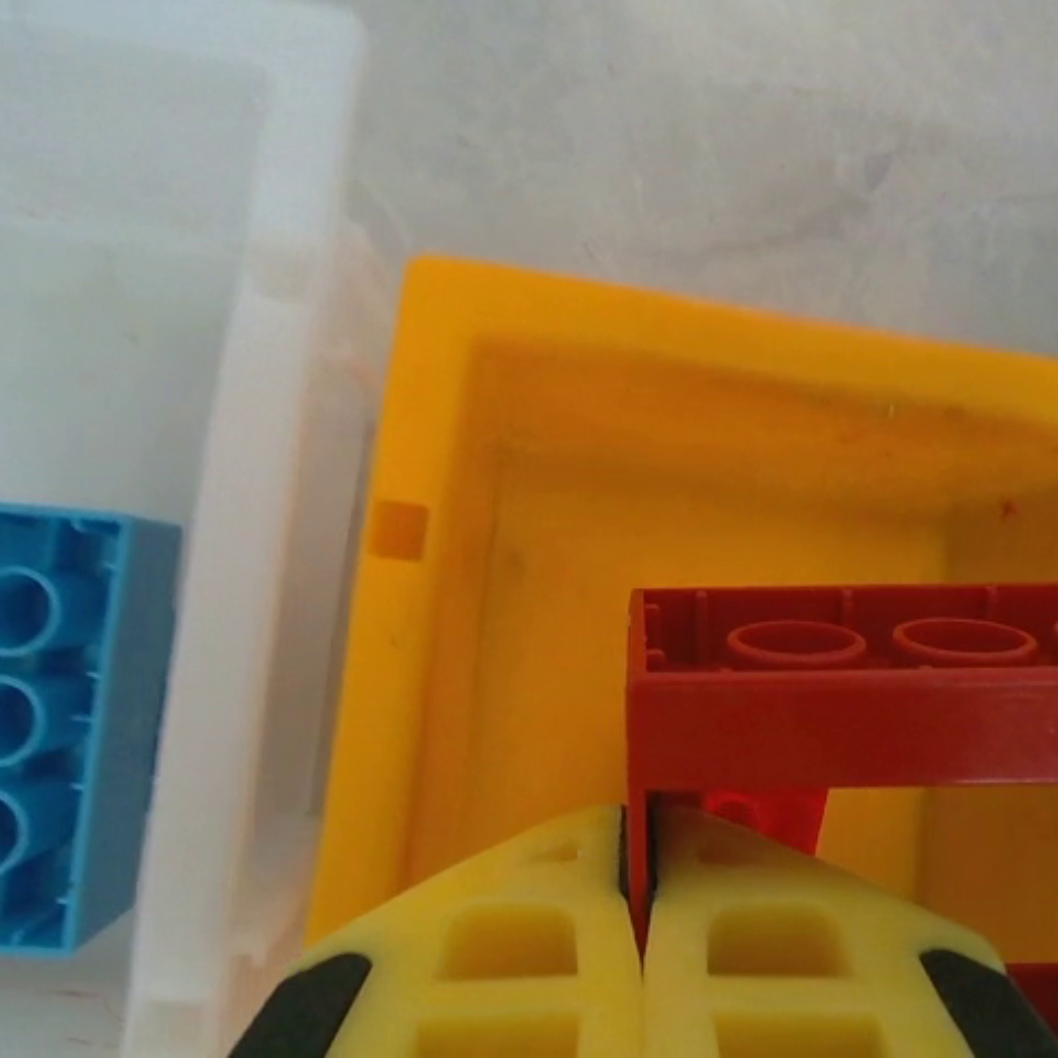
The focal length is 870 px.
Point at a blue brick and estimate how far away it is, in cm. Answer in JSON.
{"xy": [58, 596], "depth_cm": 12.6}
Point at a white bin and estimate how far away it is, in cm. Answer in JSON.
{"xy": [166, 340], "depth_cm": 17.6}
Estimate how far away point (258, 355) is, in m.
0.104
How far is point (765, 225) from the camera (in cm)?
19.4
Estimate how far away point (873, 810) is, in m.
0.185
